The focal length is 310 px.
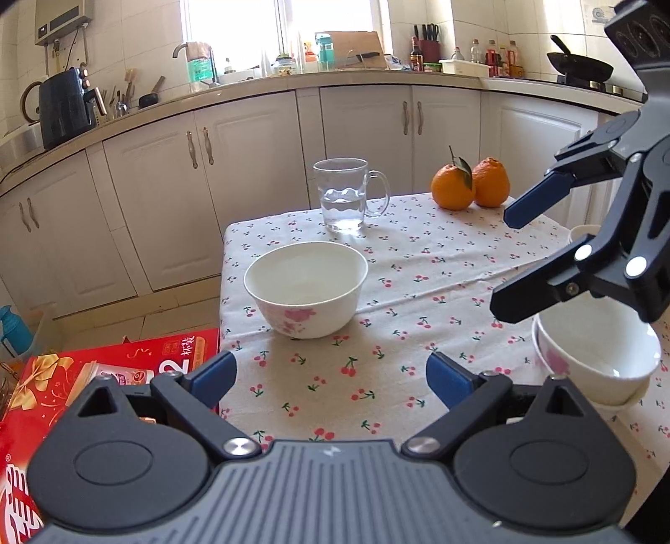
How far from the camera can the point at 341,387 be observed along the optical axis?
9.20 inches

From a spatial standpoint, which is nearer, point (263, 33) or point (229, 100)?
point (229, 100)

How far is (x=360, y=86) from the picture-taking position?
101.8 centimetres

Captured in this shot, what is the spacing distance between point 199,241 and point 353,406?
112.5cm

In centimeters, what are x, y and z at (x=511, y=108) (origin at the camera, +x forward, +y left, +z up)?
(99.4, -74.8, 72.1)

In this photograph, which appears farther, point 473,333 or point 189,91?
point 189,91

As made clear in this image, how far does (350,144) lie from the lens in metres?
1.138

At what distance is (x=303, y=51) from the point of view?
123.6 cm

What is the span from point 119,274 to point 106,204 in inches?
12.65

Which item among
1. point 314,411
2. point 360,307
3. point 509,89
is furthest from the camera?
point 509,89

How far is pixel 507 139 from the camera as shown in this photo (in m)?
1.094

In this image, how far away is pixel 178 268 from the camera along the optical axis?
1.202 m

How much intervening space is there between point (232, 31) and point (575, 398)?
184.0cm

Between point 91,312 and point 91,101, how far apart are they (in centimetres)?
94.6

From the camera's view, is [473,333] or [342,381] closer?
[342,381]

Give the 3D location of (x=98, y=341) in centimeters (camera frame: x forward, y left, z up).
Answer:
(112.3, 107.5, -27.7)

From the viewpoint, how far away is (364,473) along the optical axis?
0.157 feet

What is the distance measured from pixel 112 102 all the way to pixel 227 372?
5.405ft

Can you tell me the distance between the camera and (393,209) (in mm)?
524

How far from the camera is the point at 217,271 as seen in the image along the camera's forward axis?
1.263 meters

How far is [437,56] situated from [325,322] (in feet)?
5.808

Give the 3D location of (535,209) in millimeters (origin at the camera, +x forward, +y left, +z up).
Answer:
(172, -136, 48)

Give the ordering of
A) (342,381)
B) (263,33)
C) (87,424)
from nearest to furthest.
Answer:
(87,424), (342,381), (263,33)
